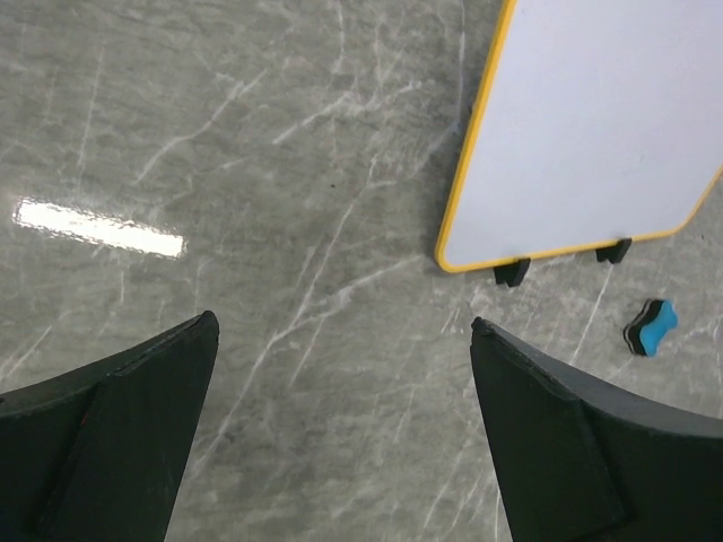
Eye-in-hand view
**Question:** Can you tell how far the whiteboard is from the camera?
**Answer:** ~35.4 cm

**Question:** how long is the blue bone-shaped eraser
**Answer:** ~7.6 cm

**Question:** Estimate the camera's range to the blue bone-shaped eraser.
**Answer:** ~48.4 cm

